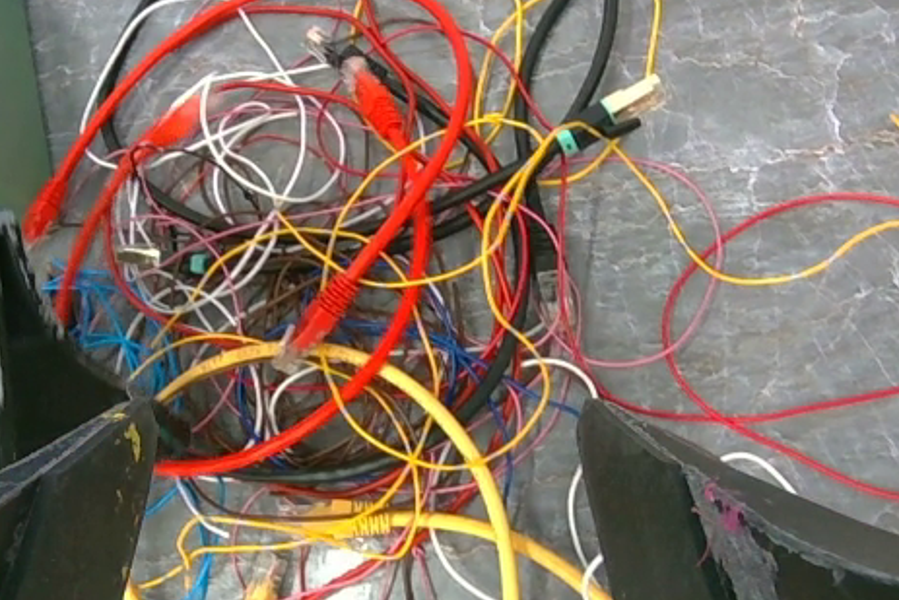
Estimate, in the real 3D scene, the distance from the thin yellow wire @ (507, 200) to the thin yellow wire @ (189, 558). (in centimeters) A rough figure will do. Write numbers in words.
Twenty centimetres.
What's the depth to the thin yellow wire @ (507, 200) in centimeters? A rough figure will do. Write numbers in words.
Thirty centimetres.
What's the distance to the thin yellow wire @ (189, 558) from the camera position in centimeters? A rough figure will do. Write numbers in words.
Thirty-two centimetres.
